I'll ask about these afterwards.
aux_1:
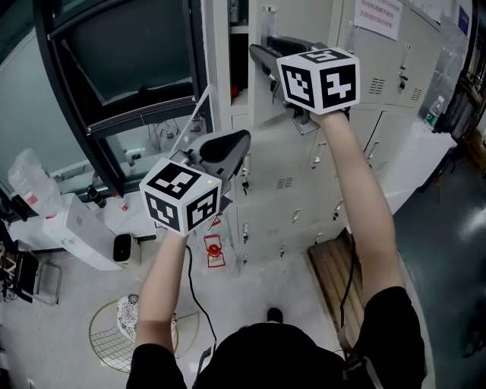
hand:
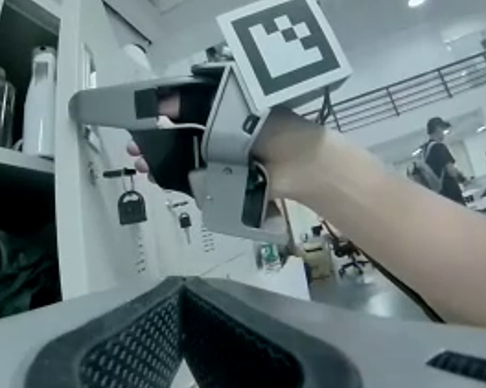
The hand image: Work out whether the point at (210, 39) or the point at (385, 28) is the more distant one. the point at (385, 28)
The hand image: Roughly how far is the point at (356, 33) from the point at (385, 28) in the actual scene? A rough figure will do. 658 millimetres
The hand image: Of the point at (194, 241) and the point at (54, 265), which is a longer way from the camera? the point at (194, 241)
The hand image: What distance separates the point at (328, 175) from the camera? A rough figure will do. 191 millimetres
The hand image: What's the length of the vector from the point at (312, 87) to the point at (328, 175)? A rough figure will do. 64 millimetres
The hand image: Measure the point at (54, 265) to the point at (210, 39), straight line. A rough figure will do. 1623 millimetres
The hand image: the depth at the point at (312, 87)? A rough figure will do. 151 millimetres
